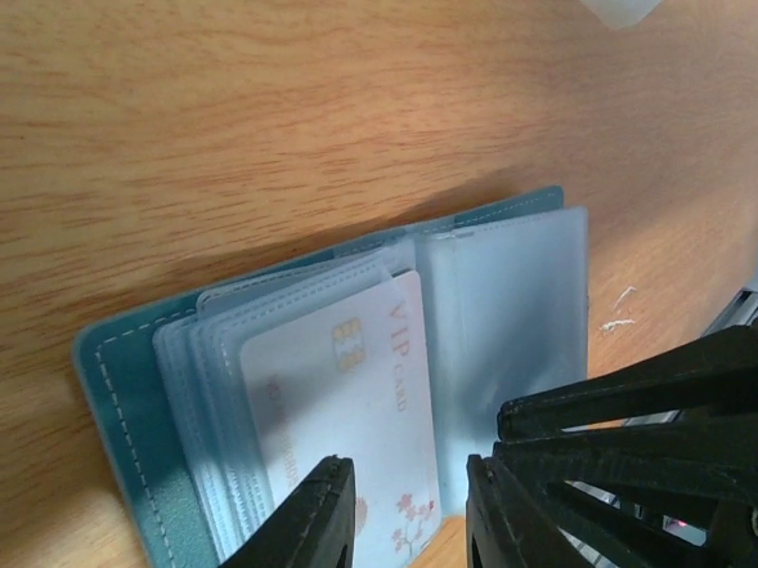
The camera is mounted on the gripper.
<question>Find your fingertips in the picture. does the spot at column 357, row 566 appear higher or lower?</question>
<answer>Lower</answer>
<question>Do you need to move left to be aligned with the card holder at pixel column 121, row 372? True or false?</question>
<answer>True</answer>
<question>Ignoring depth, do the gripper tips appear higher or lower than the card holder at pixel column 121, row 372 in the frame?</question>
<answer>Lower</answer>
